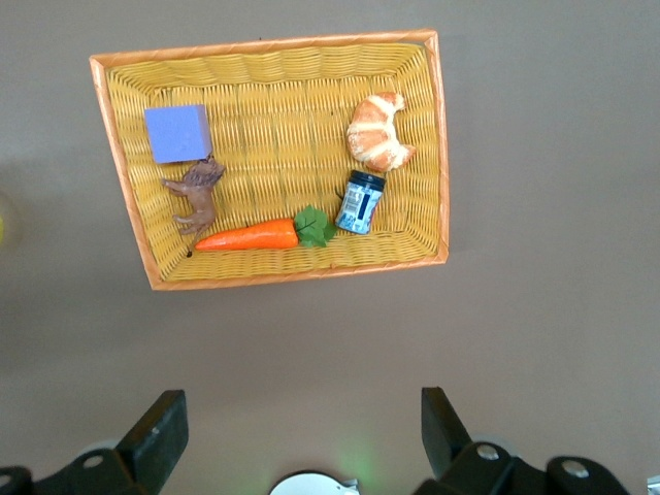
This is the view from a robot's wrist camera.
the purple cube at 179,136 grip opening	7 cm
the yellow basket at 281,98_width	39 cm
